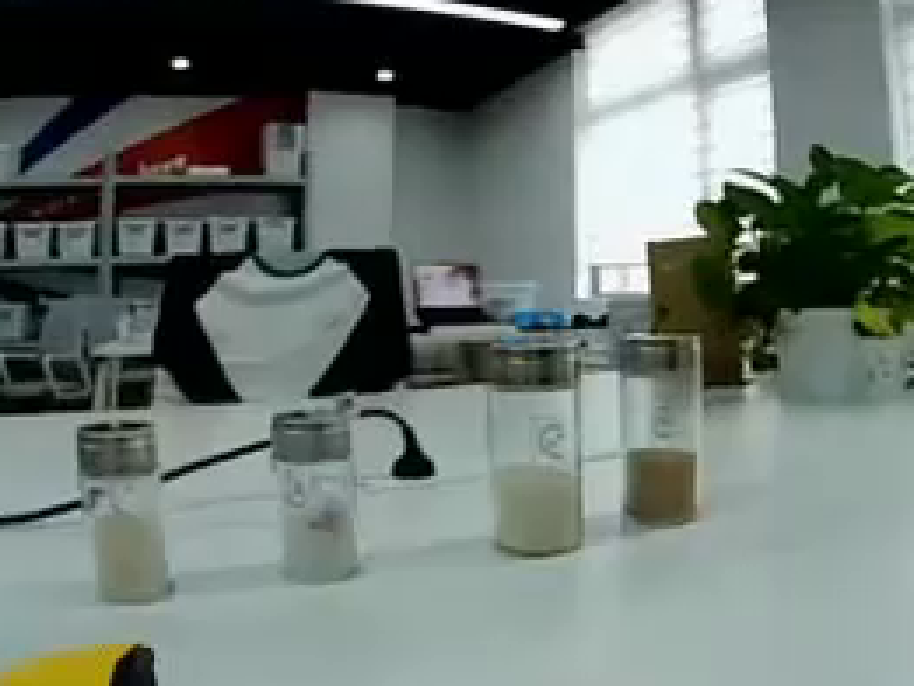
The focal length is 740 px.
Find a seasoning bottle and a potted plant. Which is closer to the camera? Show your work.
Seasoning bottle: pixel (530, 369), depth ≈ 40.6 cm
Potted plant: pixel (817, 257), depth ≈ 97.9 cm
Compare the depths: 40.6 < 97.9
Closer: seasoning bottle
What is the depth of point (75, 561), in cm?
35.4
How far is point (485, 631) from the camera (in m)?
0.310
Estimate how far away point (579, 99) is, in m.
4.450
